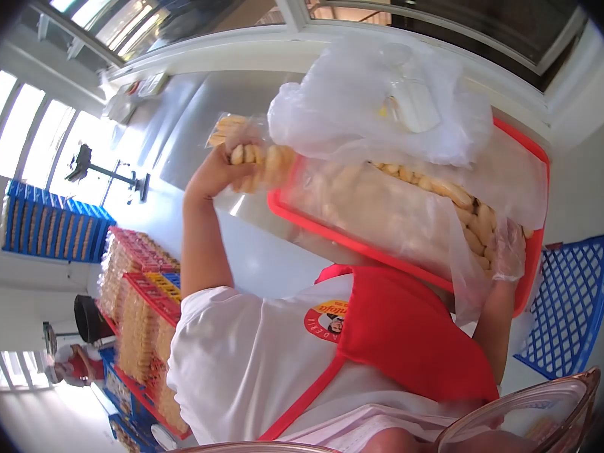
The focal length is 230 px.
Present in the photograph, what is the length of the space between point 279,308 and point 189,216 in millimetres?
207

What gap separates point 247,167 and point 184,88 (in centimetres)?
142.0

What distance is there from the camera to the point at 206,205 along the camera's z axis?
0.333 meters

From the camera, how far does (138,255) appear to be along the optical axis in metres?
1.237

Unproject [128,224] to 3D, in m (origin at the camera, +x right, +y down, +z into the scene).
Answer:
(-1.765, -0.025, 1.862)

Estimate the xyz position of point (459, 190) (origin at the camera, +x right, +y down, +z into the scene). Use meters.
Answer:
(0.314, -0.073, 0.380)

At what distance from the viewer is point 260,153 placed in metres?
0.330

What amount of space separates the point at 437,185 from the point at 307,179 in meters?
0.272

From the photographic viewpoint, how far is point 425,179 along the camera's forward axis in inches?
16.78

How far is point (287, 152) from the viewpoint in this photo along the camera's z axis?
0.331 metres

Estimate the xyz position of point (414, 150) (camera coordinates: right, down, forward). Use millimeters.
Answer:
(233, -158, 420)

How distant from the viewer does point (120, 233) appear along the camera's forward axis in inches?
53.25

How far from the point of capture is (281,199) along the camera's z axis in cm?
48.1

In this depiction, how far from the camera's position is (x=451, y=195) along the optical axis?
388 millimetres

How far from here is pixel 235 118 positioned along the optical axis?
0.551m

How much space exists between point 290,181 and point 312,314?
1.013ft
